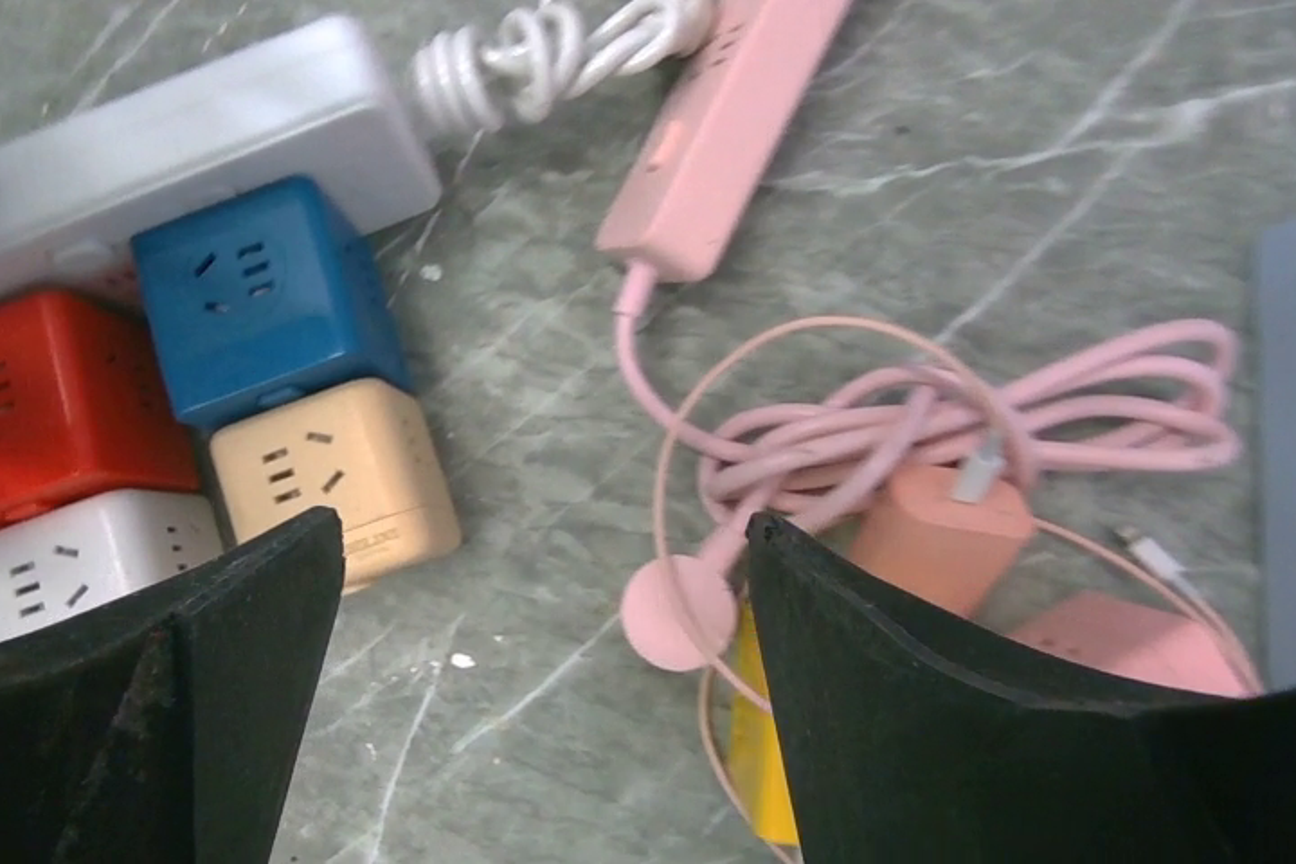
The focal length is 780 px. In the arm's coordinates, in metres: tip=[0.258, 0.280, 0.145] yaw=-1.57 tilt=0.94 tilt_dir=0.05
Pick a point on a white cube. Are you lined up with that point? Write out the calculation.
White cube: at (94, 549)
Spot straight below the gripper: (583, 506)
Gap right in the picture ~ -0.141 m
Gap up in the picture ~ -0.012 m
Picture right, in the arm's axes = (cos(yaw), sin(yaw)) = (cos(-1.57), sin(-1.57)) = (0.001, -1.000)
Picture up, in the arm's axes = (-sin(yaw), cos(yaw)) = (1.000, 0.001)
Move = gap right * picture right + gap up * picture up = -0.141 * (0.001, -1.000) + (-0.012) * (1.000, 0.001) = (-0.012, 0.141) m
Goal = tip + move = (0.258, 0.280) + (-0.012, 0.141) = (0.246, 0.421) m
Distance to move = sqrt((-0.012)**2 + 0.141**2) = 0.142 m
Lined up (within 0.02 m)? 0.142 >= 0.02, so no
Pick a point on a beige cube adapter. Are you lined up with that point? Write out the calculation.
Beige cube adapter: at (337, 450)
Spot straight below the gripper: (583, 506)
Gap right in the picture ~ -0.068 m
Gap up in the picture ~ 0.017 m
Picture right, in the arm's axes = (cos(yaw), sin(yaw)) = (cos(-1.57), sin(-1.57)) = (0.001, -1.000)
Picture up, in the arm's axes = (-sin(yaw), cos(yaw)) = (1.000, 0.001)
Move = gap right * picture right + gap up * picture up = -0.068 * (0.001, -1.000) + 0.017 * (1.000, 0.001) = (0.017, 0.068) m
Goal = tip + move = (0.258, 0.280) + (0.017, 0.068) = (0.275, 0.348) m
Distance to move = sqrt(0.017**2 + 0.068**2) = 0.070 m
Lined up (within 0.02 m)? 0.070 >= 0.02, so no
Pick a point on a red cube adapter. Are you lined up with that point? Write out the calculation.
Red cube adapter: at (31, 413)
Spot straight below the gripper: (583, 506)
Gap right in the picture ~ -0.157 m
Gap up in the picture ~ 0.028 m
Picture right, in the arm's axes = (cos(yaw), sin(yaw)) = (cos(-1.57), sin(-1.57)) = (0.001, -1.000)
Picture up, in the arm's axes = (-sin(yaw), cos(yaw)) = (1.000, 0.001)
Move = gap right * picture right + gap up * picture up = -0.157 * (0.001, -1.000) + 0.028 * (1.000, 0.001) = (0.028, 0.157) m
Goal = tip + move = (0.258, 0.280) + (0.028, 0.157) = (0.286, 0.437) m
Distance to move = sqrt(0.028**2 + 0.157**2) = 0.159 m
Lined up (within 0.02 m)? 0.159 >= 0.02, so no
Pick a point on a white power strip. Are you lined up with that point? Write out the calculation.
White power strip: at (26, 216)
Spot straight below the gripper: (583, 506)
Gap right in the picture ~ -0.150 m
Gap up in the picture ~ 0.081 m
Picture right, in the arm's axes = (cos(yaw), sin(yaw)) = (cos(-1.57), sin(-1.57)) = (0.001, -1.000)
Picture up, in the arm's axes = (-sin(yaw), cos(yaw)) = (1.000, 0.001)
Move = gap right * picture right + gap up * picture up = -0.150 * (0.001, -1.000) + 0.081 * (1.000, 0.001) = (0.081, 0.150) m
Goal = tip + move = (0.258, 0.280) + (0.081, 0.150) = (0.339, 0.430) m
Distance to move = sqrt(0.081**2 + 0.150**2) = 0.170 m
Lined up (within 0.02 m)? 0.170 >= 0.02, so no
